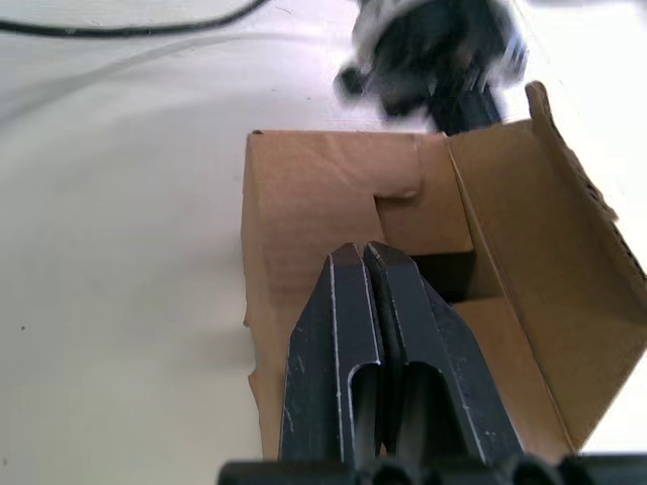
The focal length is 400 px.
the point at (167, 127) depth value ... 173 mm
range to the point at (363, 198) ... 116 mm
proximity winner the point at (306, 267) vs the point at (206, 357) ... The point at (306, 267)
